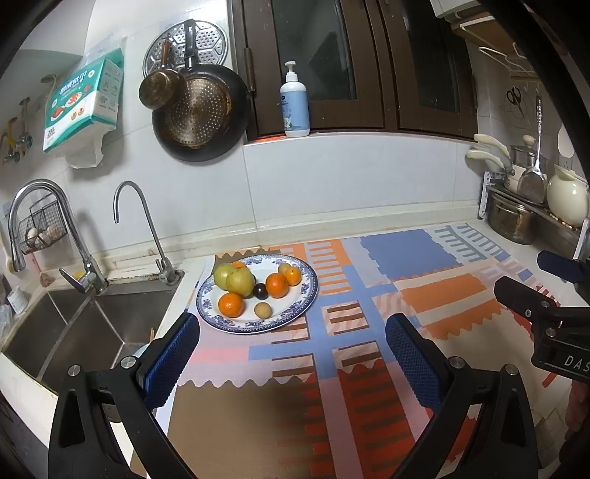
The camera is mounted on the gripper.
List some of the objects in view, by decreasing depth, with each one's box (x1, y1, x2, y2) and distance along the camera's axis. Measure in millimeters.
1. chrome faucet: [113, 181, 181, 286], 458 mm
2. orange fruit: [283, 266, 302, 286], 394 mm
3. green pear: [214, 263, 237, 290], 390 mm
4. black frying pan: [152, 19, 250, 162], 374 mm
5. orange fruit: [266, 273, 289, 298], 364 mm
6. green pear: [226, 268, 255, 297], 358 mm
7. blue and white plate: [196, 254, 318, 334], 347 mm
8. orange fruit: [218, 293, 244, 318], 334 mm

